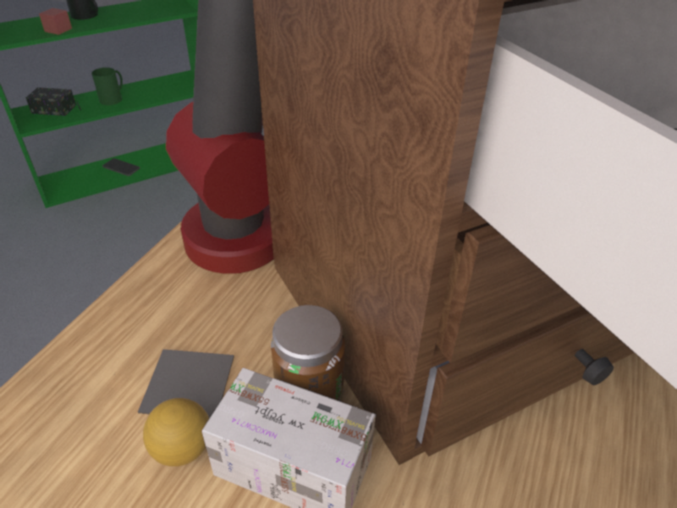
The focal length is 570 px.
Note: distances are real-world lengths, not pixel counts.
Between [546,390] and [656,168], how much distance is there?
1.173 ft

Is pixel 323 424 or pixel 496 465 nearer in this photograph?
pixel 323 424

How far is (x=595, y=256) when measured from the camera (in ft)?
0.839

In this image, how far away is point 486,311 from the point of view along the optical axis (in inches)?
15.09

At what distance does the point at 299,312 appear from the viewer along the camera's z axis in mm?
507

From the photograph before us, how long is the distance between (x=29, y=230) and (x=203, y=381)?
180.6cm

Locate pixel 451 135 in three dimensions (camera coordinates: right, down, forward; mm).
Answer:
(57, -59, 287)

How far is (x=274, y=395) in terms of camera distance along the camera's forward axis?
0.469 m

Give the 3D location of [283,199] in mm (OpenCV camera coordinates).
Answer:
(-56, -55, 575)

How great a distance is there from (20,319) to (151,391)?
56.41 inches

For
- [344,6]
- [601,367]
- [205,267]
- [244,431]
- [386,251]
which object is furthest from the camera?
[205,267]

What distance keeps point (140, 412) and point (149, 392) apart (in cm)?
2.2

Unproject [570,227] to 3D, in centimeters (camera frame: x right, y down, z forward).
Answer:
(10.8, -1.2, 26.4)

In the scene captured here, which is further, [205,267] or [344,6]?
[205,267]

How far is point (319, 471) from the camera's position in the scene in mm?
421

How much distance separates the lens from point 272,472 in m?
0.444

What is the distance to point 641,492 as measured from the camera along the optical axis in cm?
48.7

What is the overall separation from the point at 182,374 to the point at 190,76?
78.46 inches

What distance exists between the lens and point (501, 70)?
274mm

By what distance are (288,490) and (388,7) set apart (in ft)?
1.178

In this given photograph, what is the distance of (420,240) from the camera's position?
0.348m

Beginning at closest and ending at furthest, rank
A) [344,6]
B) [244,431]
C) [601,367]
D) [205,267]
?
[344,6] < [244,431] < [601,367] < [205,267]

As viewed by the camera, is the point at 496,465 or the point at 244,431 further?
the point at 496,465
